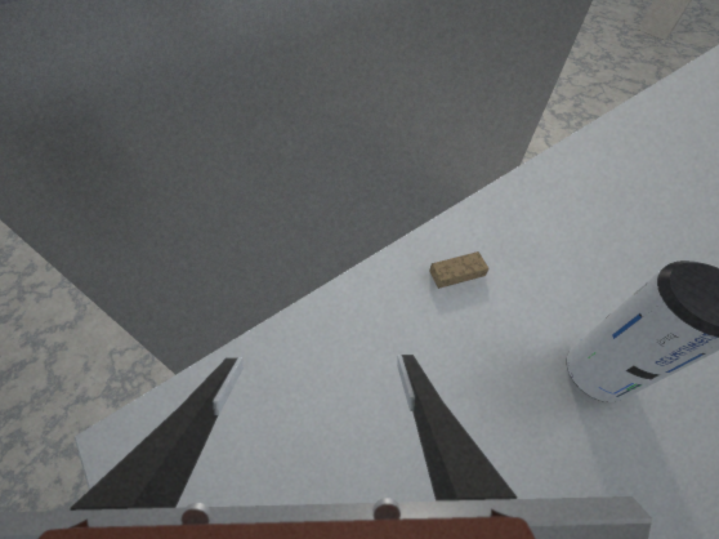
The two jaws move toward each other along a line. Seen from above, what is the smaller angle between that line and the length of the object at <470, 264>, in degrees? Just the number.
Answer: 15
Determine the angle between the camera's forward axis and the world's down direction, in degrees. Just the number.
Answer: 34
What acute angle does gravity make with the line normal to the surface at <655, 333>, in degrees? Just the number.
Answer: 90
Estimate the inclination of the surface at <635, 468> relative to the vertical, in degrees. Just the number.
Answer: 90
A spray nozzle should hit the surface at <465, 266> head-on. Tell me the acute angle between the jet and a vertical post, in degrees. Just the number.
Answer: 1
